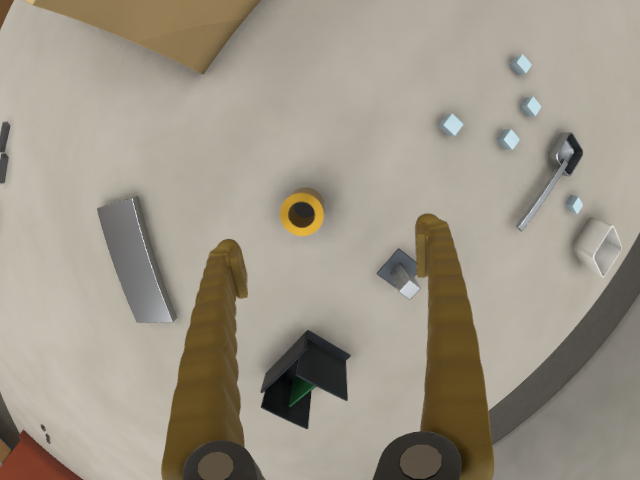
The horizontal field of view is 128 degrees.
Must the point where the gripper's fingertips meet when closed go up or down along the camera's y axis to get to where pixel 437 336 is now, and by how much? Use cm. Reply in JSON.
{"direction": "down", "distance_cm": 2.6}

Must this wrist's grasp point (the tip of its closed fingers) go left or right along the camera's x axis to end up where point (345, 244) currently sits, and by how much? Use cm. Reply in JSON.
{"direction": "right", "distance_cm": 2.8}

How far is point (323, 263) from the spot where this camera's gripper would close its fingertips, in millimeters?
176

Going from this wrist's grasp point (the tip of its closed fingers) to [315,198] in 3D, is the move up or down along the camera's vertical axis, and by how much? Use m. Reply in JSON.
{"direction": "up", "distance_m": 0.055}

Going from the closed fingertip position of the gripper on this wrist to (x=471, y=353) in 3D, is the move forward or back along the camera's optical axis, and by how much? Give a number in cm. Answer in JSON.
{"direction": "back", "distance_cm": 15.5}

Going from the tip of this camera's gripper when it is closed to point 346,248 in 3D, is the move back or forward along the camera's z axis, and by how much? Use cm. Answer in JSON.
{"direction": "forward", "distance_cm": 16.5}

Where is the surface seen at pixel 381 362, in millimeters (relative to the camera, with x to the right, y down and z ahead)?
(107, 213, 462)

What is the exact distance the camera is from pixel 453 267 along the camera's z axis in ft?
0.446

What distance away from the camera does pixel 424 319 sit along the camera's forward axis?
431mm

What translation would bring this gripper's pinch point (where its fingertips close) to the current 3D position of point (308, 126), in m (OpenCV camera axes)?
(-0.022, -0.153, 0.116)

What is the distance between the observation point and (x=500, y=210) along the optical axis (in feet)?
1.215

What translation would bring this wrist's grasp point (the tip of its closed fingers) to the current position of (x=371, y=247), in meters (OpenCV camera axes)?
(0.065, 0.003, 0.163)

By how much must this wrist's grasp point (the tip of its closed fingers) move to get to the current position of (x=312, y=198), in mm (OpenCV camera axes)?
(-16, -55, 95)

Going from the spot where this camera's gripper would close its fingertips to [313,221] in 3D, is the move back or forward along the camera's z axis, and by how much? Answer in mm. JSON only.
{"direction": "forward", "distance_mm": 103}

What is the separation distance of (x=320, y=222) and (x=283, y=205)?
4.8 centimetres

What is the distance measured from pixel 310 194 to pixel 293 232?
50 mm

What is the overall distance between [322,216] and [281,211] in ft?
0.159

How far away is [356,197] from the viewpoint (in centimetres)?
37.6

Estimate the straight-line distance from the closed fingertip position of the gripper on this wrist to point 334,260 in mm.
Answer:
173

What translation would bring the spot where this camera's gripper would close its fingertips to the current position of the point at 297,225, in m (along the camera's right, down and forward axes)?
(-0.034, -0.025, 0.113)
